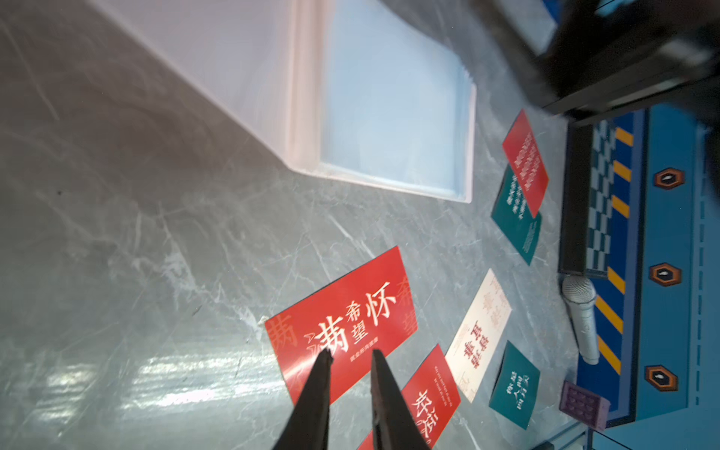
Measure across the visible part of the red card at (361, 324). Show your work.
Actual size ≈ 13.9 cm
Opposite edges: (282, 371), (411, 296)
Size in pixels = √((411 − 282)² + (371 − 296)²) = 149 px
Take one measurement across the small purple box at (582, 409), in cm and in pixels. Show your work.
Actual size ≈ 5.5 cm
Opposite edges: (577, 420), (591, 392)
Size in pixels = √((591 − 577)² + (420 − 392)²) = 31 px
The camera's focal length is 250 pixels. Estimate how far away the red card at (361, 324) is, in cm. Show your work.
Distance = focal length × actual size ÷ size in pixels = 250 × 13.9 ÷ 149 = 23.3 cm
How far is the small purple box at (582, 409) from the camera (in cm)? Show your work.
Distance = focal length × actual size ÷ size in pixels = 250 × 5.5 ÷ 31 = 44.4 cm
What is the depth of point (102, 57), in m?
0.14
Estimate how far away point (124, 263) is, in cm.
14.3
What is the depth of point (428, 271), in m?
0.28
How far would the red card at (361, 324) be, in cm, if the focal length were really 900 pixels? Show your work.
Distance = focal length × actual size ÷ size in pixels = 900 × 13.9 ÷ 149 = 84.0 cm
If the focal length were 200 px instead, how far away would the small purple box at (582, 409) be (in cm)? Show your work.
Distance = focal length × actual size ÷ size in pixels = 200 × 5.5 ÷ 31 = 35.5 cm
